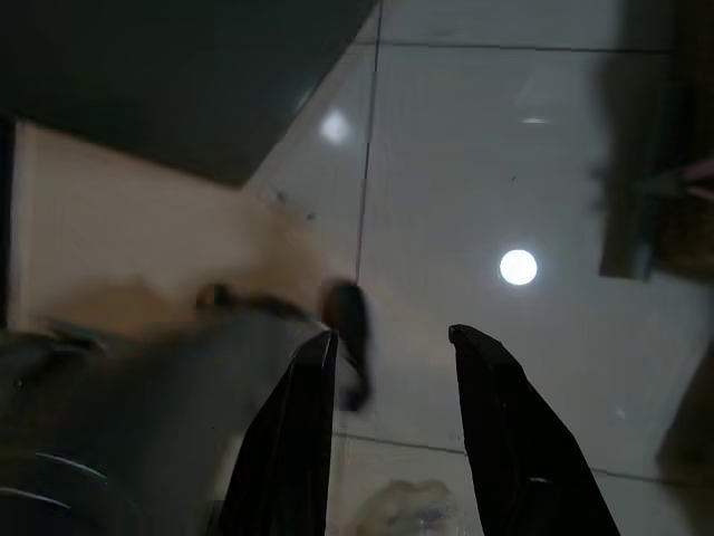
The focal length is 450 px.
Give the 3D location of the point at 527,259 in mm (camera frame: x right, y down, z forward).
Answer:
(252, -5, 669)

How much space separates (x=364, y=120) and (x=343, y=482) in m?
0.567

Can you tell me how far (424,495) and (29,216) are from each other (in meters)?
0.804

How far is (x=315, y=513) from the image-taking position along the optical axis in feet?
0.230

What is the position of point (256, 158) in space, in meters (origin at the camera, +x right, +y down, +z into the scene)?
(-0.155, -0.161, 0.692)

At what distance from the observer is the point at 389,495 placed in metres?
0.714

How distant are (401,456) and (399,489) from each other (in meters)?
0.055

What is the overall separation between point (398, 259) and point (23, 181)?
0.649 metres

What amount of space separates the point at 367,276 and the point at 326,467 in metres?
0.613

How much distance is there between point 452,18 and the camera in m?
0.657

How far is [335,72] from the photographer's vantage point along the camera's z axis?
67.5 cm

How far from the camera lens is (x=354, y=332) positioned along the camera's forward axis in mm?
687

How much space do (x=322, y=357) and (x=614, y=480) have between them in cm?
77.9

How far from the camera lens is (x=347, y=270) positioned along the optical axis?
2.277ft

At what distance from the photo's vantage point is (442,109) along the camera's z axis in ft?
2.186

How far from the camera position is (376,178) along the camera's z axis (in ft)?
2.231

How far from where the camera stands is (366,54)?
67.0cm

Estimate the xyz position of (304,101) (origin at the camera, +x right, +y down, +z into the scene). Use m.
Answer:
(-0.081, -0.245, 0.682)
